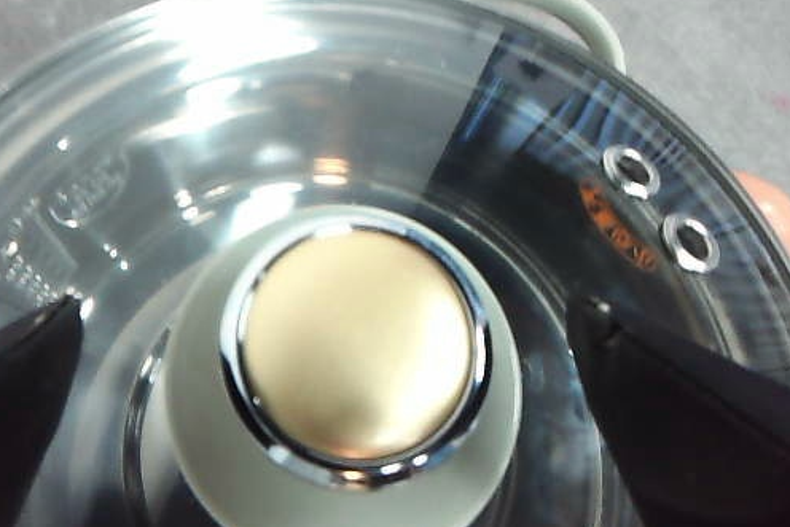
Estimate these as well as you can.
Prompt: gap between jaw tips and the lid near [223, 110]?
Response: 11.0 centimetres

